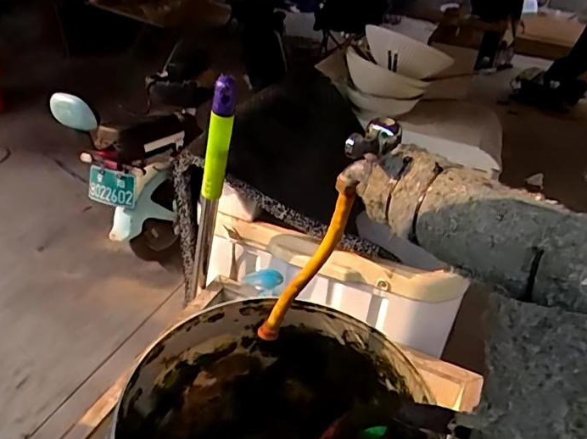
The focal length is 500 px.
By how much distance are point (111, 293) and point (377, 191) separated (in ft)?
5.379

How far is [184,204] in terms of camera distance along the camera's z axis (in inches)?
32.09

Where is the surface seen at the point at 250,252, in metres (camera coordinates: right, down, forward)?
(-0.070, 0.055, 0.818)

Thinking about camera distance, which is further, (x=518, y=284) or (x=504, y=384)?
(x=518, y=284)

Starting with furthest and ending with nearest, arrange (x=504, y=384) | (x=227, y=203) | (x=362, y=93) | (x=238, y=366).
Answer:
1. (x=362, y=93)
2. (x=227, y=203)
3. (x=238, y=366)
4. (x=504, y=384)

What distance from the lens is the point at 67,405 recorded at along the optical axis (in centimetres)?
141.4

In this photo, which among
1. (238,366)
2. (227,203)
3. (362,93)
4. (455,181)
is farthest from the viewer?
(362,93)

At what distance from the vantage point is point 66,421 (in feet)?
4.510

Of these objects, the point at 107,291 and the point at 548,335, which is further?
the point at 107,291

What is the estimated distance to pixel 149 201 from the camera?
1.776 metres

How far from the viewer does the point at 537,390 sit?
253 mm

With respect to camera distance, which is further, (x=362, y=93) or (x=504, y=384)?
(x=362, y=93)

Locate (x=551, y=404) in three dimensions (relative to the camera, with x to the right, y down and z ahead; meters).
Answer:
(0.129, 0.093, 0.247)

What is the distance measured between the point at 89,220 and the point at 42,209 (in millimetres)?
218

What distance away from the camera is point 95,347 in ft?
5.300

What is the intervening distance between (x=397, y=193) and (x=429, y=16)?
7.926ft

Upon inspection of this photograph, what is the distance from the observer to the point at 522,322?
0.267m

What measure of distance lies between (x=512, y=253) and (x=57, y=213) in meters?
2.202

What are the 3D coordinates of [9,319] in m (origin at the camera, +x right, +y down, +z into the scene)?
(-0.952, 0.335, 1.682)

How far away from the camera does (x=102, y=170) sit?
164.2 centimetres

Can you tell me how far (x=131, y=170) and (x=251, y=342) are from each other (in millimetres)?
1175

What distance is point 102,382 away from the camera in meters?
1.508

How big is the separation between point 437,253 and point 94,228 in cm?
194.8
